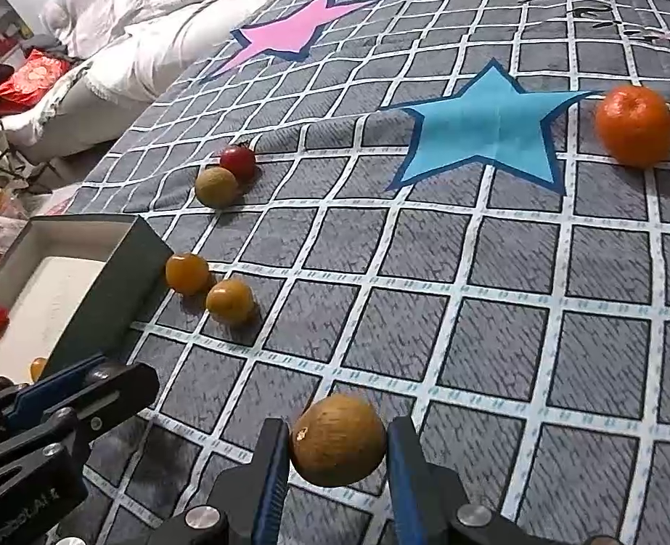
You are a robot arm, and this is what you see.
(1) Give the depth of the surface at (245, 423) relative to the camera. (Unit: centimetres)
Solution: 16.8 centimetres
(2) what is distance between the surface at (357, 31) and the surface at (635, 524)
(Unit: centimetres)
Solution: 41.2 centimetres
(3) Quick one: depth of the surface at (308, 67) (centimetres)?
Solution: 35.2 centimetres
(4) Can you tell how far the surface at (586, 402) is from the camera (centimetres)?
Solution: 12.3 centimetres
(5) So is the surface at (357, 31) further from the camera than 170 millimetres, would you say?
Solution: Yes
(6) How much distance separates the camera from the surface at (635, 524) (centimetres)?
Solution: 9.3 centimetres
